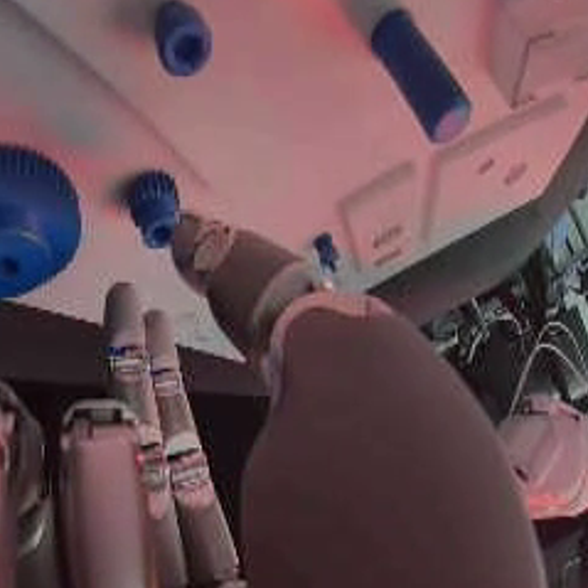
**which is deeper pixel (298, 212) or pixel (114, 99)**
It would be pixel (298, 212).

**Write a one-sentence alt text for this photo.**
A robotic hand reaches toward a pale board with several blue parts on it, under pinkish light.

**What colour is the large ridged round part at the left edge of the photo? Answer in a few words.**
Blue

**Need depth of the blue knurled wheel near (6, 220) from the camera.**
Depth: 84 mm.

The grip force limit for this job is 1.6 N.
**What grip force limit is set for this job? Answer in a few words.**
1.6 N

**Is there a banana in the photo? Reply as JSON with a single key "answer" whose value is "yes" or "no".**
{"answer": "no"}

